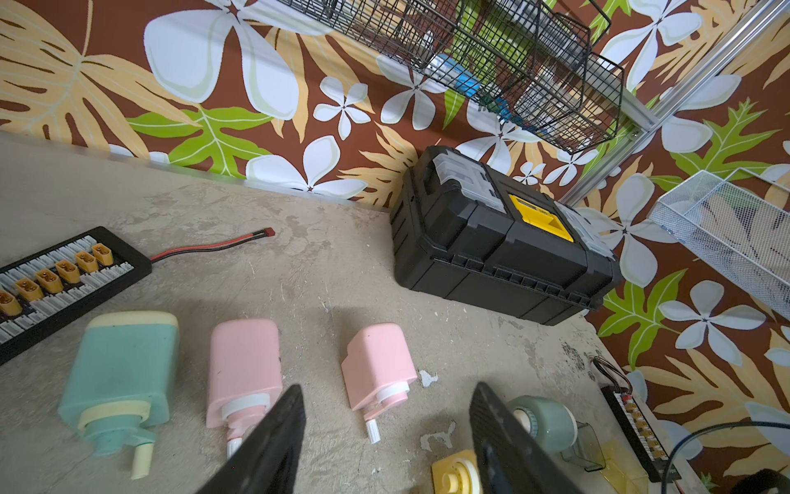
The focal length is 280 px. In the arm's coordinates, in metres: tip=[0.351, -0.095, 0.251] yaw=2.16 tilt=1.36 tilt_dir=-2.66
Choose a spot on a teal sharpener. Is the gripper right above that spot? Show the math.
Teal sharpener: at (119, 368)
Spot straight below the gripper: below the picture
Offset right in the picture: about -0.130 m
Offset up in the picture: about 0.053 m
Picture right, in the arm's axes = (cos(yaw), sin(yaw)) = (cos(2.16), sin(2.16)) = (-0.556, 0.831)
Picture up, in the arm's axes = (-sin(yaw), cos(yaw)) = (-0.831, -0.556)
Move = offset right * picture right + offset up * picture up = -0.130 * (-0.556, 0.831) + 0.053 * (-0.831, -0.556) = (0.028, -0.137) m
Target = tip + move = (0.351, -0.095) + (0.028, -0.137) = (0.379, -0.232) m
Distance to move = sqrt(0.028^2 + (-0.137)^2) = 0.140 m
Lined up (within 0.02 m)? 0.140 >= 0.02, so no
